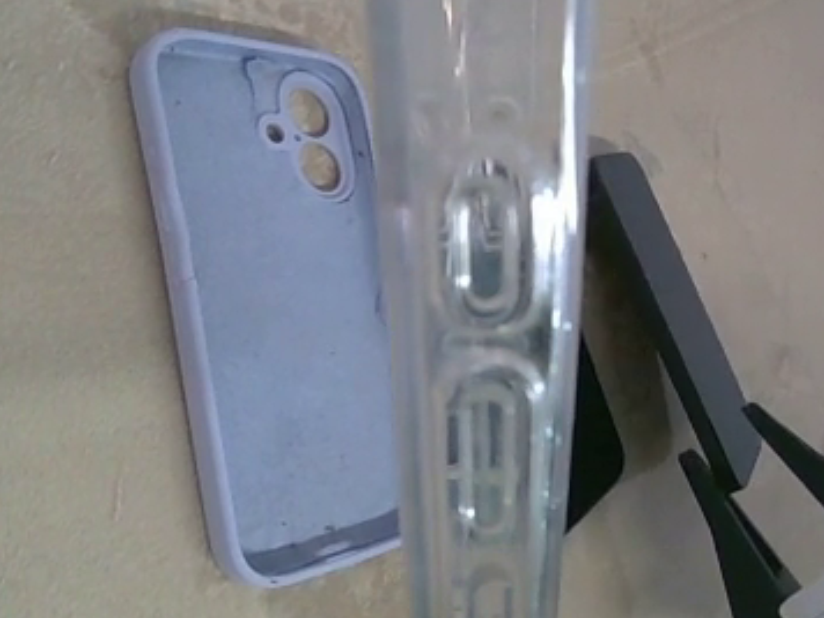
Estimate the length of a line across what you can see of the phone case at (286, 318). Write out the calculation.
Physical size ≈ 15.2 cm
Edge pixels: (238, 38), (329, 569)
Apparent size = √((329 - 238)² + (569 - 38)²) = 539 px
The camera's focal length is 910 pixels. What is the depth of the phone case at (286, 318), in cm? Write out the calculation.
Depth = focal length × physical size / apparent size = 910 × 15.2 / 539 = 25.7 cm
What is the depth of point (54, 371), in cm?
21.3
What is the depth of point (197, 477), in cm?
23.5
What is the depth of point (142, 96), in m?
0.24
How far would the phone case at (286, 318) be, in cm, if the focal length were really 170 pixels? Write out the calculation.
Depth = focal length × physical size / apparent size = 170 × 15.2 / 539 = 4.8 cm
